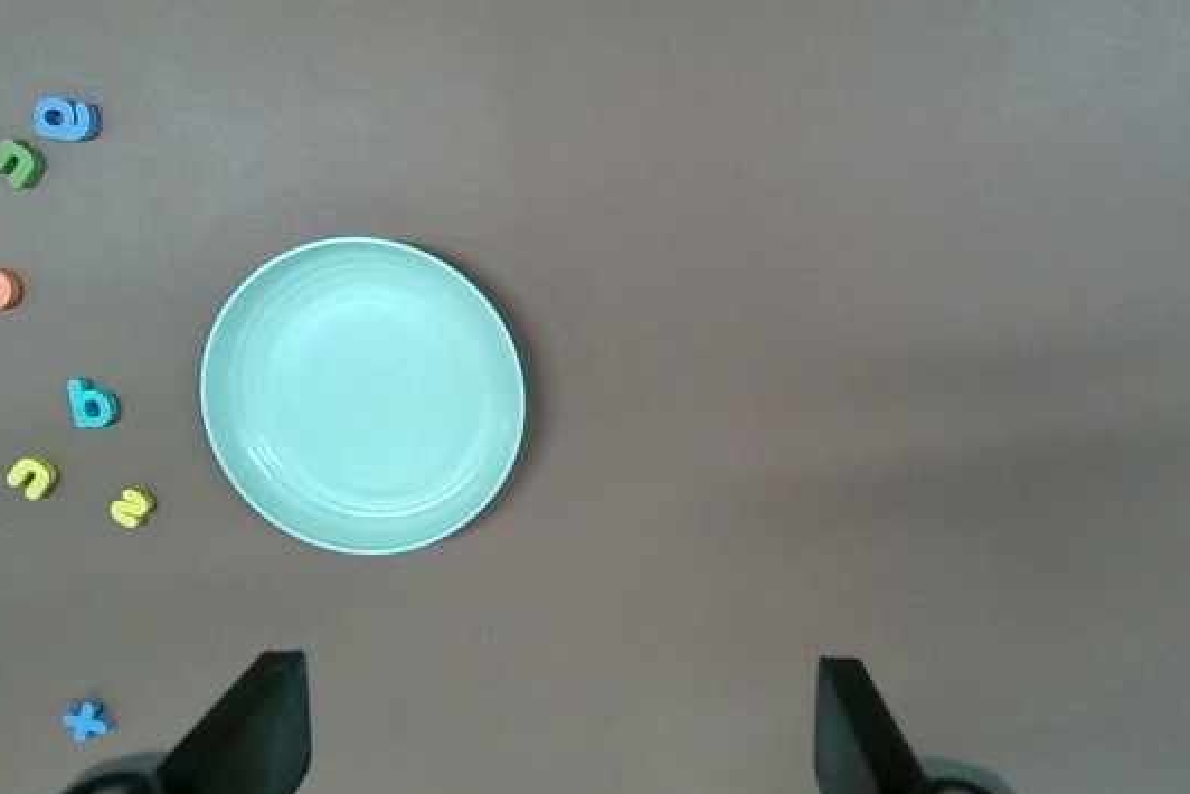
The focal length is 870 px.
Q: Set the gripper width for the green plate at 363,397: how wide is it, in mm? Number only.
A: 200
